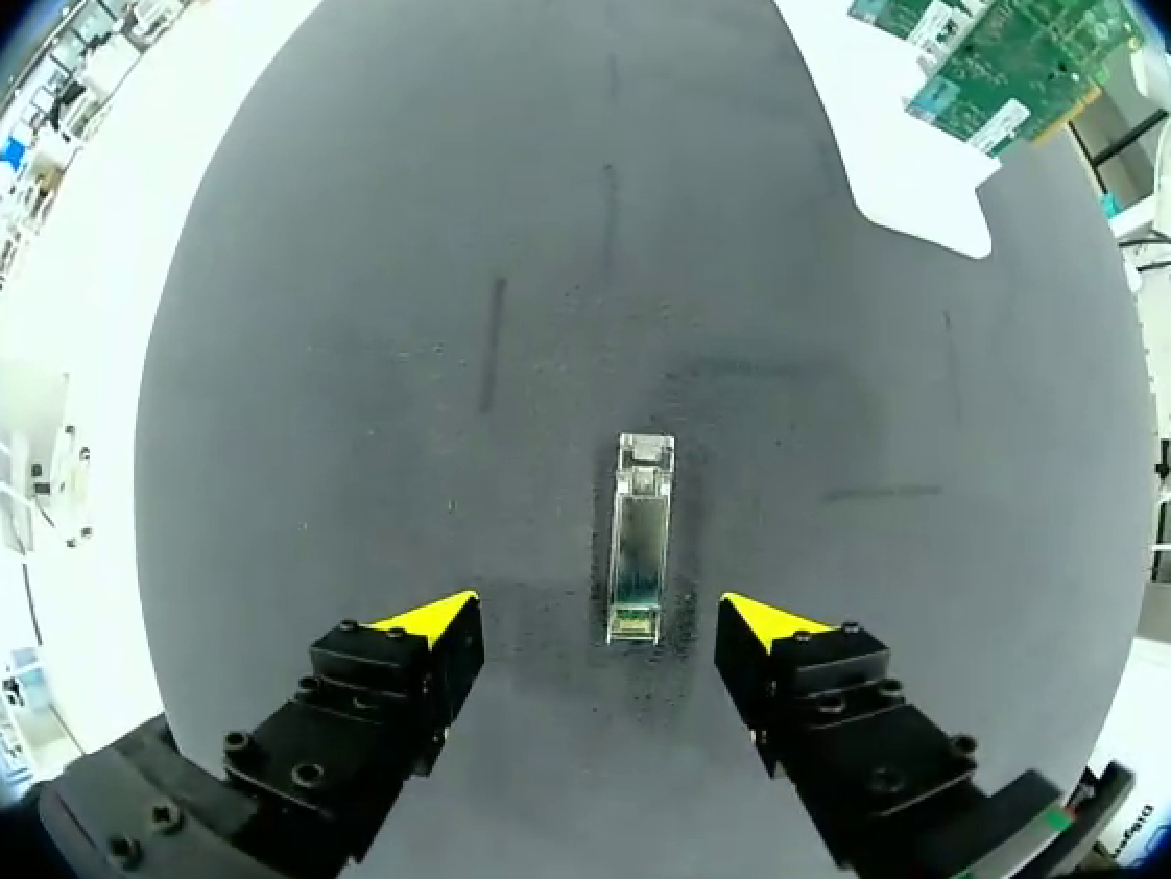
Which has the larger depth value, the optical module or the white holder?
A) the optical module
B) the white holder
B

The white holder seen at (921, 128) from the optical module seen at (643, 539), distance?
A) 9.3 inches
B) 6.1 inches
A

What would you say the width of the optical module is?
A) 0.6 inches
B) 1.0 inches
A

